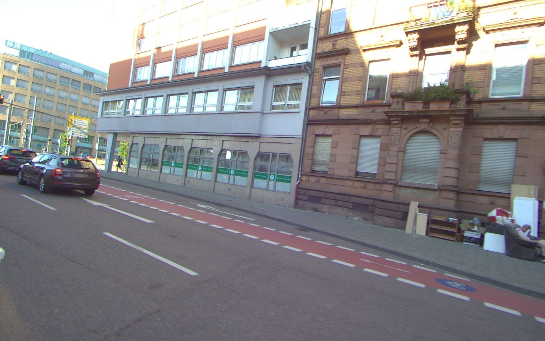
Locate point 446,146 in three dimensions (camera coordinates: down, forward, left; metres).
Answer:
(-0.93, 11.61, -7.05)

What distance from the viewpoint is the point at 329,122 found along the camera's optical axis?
51.6ft

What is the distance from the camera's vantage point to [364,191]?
47.4ft

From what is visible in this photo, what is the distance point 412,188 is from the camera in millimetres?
12237

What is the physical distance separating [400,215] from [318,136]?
6314 millimetres

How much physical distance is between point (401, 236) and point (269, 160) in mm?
9975

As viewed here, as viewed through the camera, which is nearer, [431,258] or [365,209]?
[431,258]

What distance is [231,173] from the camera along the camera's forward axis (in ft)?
65.4

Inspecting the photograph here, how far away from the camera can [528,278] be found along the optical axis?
6.90 m

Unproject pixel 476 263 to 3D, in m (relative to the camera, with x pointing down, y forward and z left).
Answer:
(2.50, 7.92, -5.69)

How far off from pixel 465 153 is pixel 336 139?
5.94 m

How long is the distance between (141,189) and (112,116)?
622 inches

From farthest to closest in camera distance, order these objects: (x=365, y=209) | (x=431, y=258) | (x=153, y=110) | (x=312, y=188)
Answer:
(x=153, y=110), (x=312, y=188), (x=365, y=209), (x=431, y=258)

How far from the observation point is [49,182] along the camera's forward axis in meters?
10.4

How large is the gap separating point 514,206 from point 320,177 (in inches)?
328

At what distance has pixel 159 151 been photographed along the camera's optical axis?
25.4 m

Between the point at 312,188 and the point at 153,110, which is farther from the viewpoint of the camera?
the point at 153,110

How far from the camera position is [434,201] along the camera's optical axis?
460 inches

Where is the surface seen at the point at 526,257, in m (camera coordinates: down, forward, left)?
(2.61, 8.90, -7.95)

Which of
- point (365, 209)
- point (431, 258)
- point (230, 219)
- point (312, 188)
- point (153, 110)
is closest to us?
point (431, 258)

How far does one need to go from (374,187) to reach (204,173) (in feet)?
41.5

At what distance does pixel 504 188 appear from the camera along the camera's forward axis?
11.4 metres
